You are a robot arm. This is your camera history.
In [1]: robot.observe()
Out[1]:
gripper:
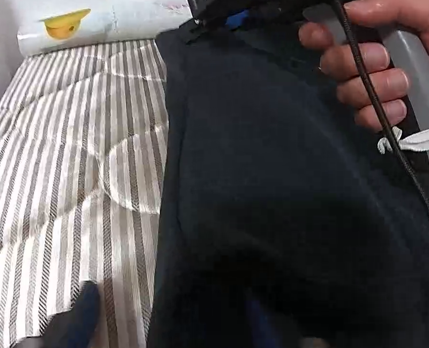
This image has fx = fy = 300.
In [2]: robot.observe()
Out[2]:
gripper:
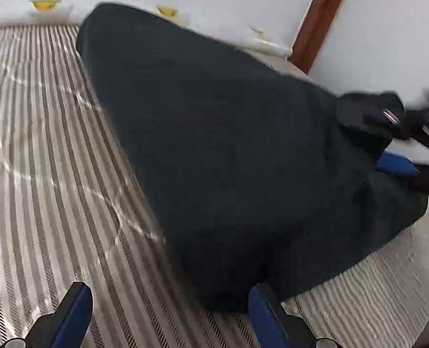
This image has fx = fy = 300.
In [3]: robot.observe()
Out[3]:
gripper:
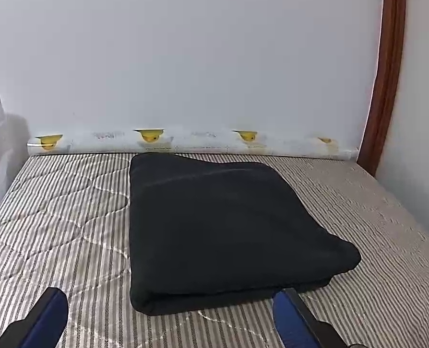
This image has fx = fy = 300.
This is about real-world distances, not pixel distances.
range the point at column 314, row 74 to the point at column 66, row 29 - 63.2cm.
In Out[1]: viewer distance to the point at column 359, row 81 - 12.6cm.
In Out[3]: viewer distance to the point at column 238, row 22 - 64.9cm.
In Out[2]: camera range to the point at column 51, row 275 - 12.8cm.
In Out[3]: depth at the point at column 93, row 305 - 29.2cm.
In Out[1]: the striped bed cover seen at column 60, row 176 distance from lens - 16.0cm.
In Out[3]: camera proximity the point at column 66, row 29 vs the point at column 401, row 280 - The point at column 401, row 280.
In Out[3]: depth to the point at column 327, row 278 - 36.3cm.
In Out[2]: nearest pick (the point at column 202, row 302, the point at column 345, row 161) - The point at column 202, row 302.
